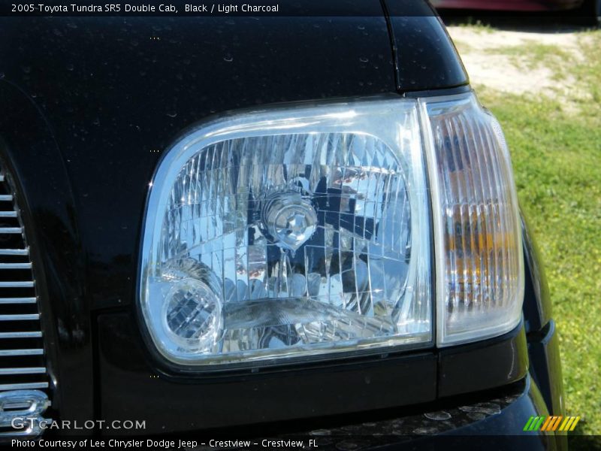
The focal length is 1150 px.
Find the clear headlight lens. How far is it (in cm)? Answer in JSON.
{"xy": [333, 232], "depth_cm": 128.1}
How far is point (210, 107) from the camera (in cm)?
124.1
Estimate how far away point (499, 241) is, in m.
1.33
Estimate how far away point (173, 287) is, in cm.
125.5
